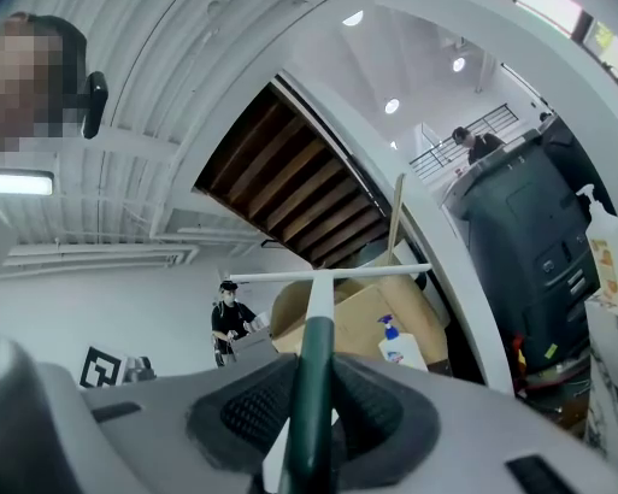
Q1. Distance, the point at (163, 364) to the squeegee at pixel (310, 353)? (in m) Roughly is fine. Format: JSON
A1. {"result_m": 2.6}

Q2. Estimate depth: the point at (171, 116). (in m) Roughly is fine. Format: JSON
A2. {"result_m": 1.1}

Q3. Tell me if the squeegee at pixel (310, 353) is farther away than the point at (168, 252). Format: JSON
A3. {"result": false}

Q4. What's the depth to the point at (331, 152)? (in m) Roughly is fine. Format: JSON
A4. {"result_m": 1.7}

